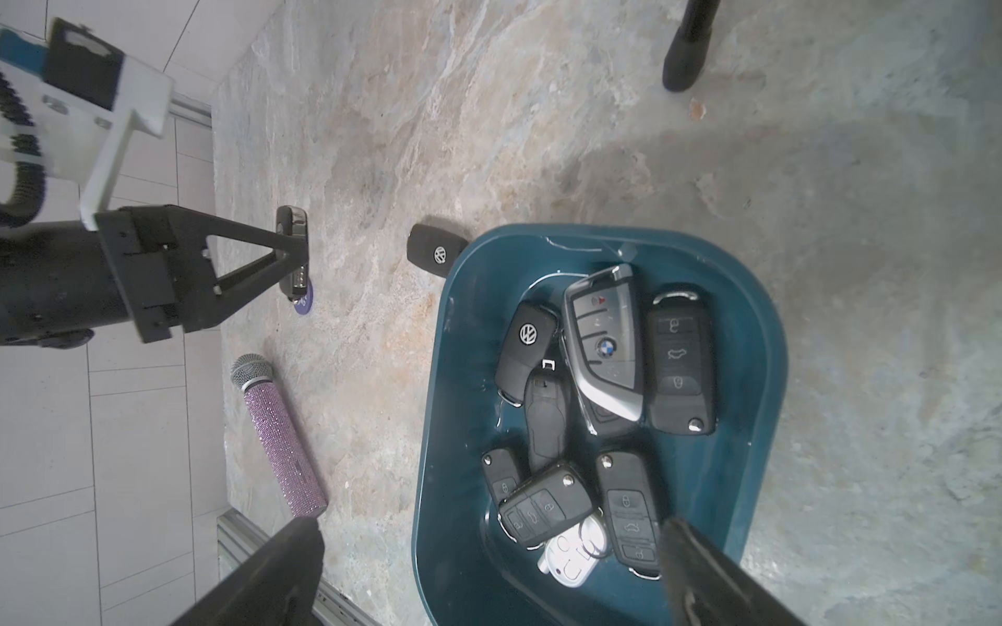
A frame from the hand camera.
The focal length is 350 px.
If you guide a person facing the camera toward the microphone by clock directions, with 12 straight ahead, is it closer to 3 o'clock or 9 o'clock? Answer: 3 o'clock
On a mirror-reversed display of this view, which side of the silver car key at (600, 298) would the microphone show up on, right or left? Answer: Right
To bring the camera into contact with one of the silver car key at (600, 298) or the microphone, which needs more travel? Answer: The microphone
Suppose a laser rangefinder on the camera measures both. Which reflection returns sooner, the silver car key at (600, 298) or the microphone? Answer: The silver car key
